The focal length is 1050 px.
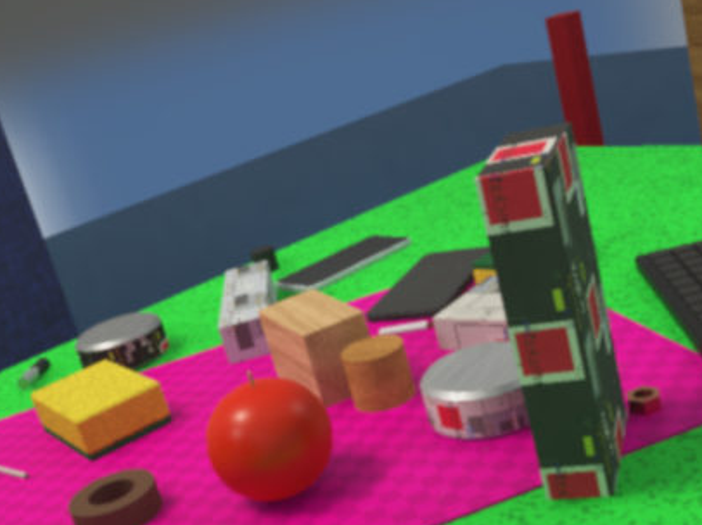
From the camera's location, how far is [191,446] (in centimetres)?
77.1

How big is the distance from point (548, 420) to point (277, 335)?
31.0cm

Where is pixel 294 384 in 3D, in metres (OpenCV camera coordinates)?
(-0.035, 0.076, 0.652)

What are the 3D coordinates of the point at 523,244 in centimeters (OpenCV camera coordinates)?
(8.7, -0.9, 52.7)

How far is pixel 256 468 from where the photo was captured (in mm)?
620

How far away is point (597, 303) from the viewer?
1.946ft

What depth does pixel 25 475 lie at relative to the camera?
79.7cm

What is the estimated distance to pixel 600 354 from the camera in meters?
0.580

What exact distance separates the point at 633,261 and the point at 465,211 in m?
0.330

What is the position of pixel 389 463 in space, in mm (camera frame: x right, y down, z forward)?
(25, 129, 664)

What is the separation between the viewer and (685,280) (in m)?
0.792

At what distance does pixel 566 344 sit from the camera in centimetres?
53.9

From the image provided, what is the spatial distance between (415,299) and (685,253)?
232mm

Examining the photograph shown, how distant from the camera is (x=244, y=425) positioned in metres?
0.623

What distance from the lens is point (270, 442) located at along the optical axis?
2.028ft
